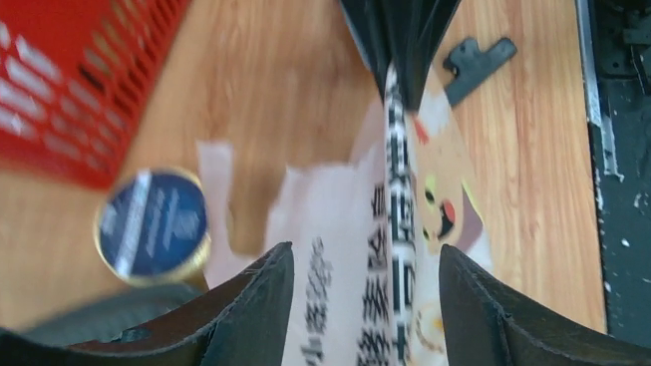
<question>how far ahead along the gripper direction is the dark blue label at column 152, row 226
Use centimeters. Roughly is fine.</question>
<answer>13</answer>
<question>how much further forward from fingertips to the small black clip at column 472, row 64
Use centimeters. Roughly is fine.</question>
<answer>30</answer>
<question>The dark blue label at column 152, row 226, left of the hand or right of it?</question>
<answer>left</answer>
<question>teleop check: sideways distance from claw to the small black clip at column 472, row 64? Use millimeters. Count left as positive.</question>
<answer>-102</answer>
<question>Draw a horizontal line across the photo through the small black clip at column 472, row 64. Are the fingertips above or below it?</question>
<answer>below</answer>
